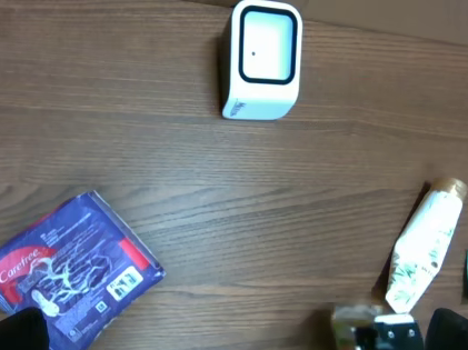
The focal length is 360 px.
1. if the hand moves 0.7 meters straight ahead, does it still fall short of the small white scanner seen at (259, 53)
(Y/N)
N.
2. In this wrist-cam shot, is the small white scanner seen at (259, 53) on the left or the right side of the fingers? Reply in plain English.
Should be right.
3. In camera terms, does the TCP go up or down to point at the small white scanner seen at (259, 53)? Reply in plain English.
In the picture, up.
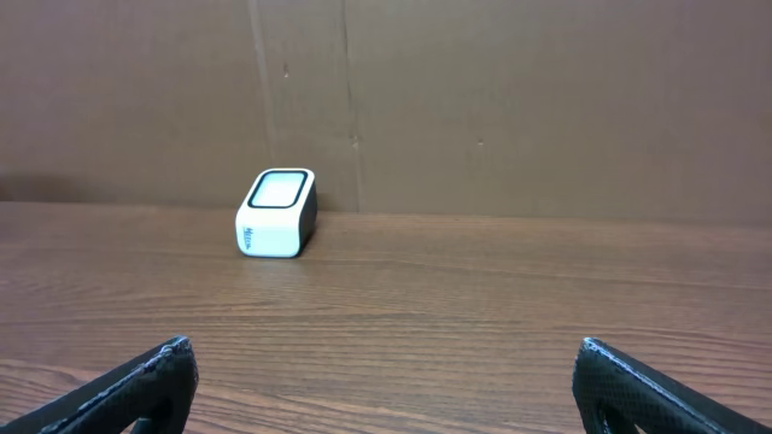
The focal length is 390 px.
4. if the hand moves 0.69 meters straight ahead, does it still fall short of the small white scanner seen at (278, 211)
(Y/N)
N.
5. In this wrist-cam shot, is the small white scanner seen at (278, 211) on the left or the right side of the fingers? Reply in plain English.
Should be left.
